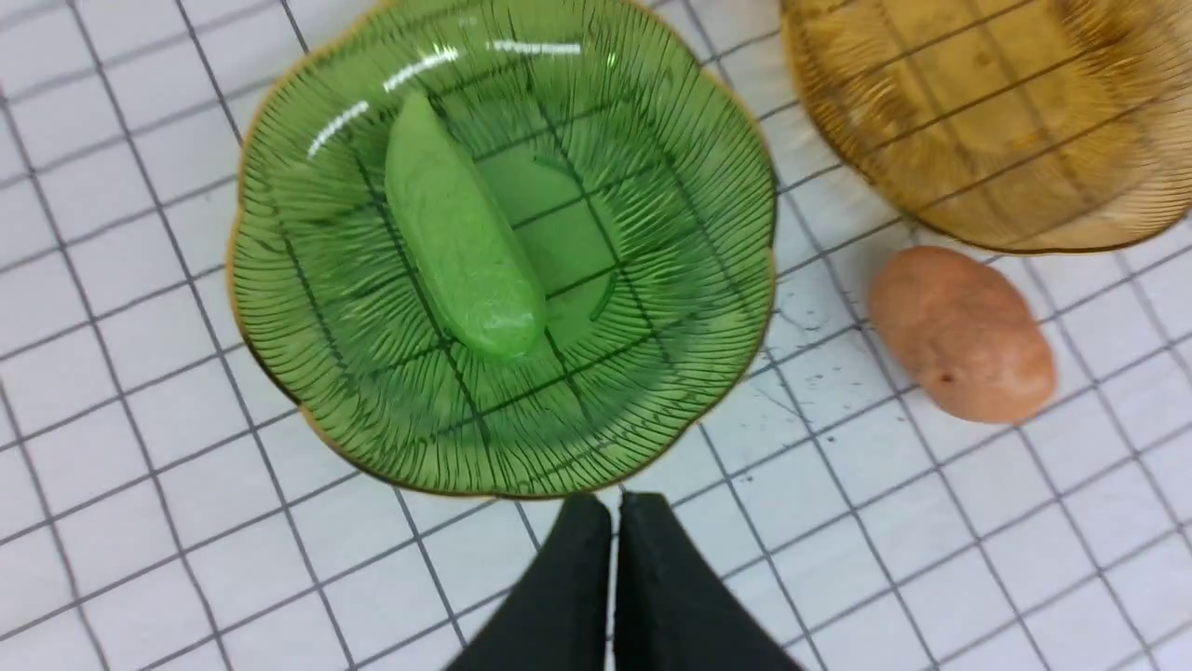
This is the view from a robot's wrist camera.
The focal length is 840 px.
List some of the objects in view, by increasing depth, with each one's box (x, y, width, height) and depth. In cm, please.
- brown potato: [870, 247, 187, 176]; 36.8 cm
- green cucumber: [385, 91, 161, 269]; 36.9 cm
- green glass bowl: [227, 0, 548, 497]; 42.9 cm
- amber glass bowl: [783, 0, 409, 253]; 45.5 cm

